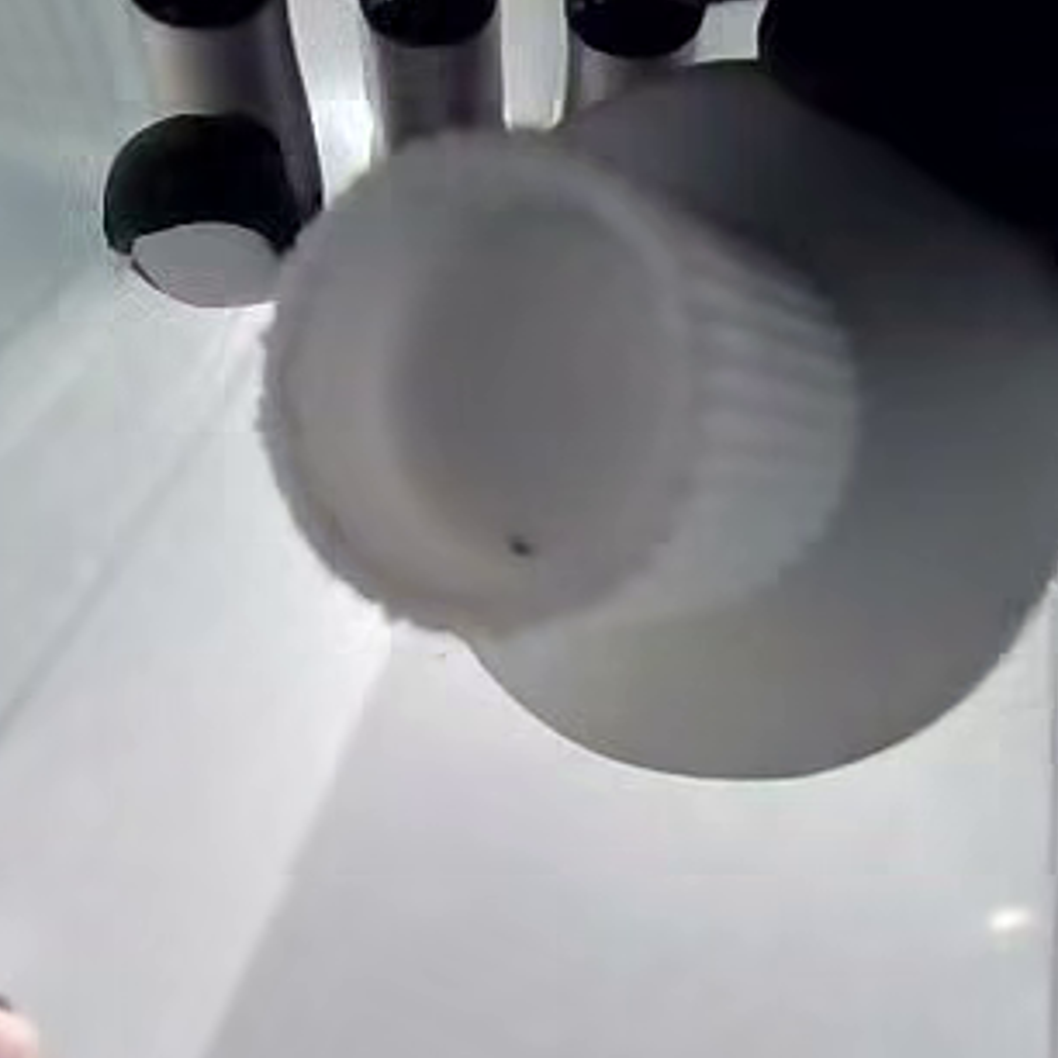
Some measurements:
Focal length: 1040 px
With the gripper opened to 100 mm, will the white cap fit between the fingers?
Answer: Yes.
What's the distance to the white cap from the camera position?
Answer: Approx. 64 mm.
